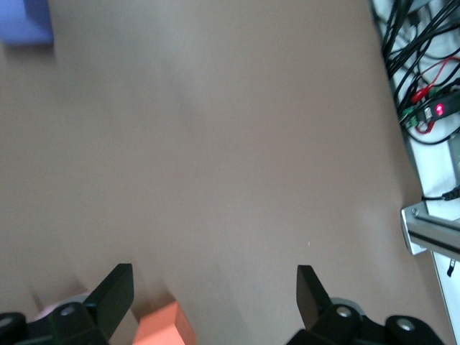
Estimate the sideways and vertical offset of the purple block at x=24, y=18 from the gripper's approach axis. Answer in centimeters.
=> The gripper should go 22.2 cm left and 22.5 cm up.
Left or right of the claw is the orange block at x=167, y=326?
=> Left, no doubt.
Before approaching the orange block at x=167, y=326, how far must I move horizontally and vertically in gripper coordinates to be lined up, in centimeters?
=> You'd move 7.3 cm left and 14.7 cm down.
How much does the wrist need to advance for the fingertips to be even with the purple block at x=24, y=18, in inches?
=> That'd be 6.5 in.
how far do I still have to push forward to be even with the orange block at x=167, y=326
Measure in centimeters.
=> 17.7 cm ahead.
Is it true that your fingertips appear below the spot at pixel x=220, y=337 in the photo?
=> No.
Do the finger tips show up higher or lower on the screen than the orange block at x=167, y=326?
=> The finger tips are higher in the picture.
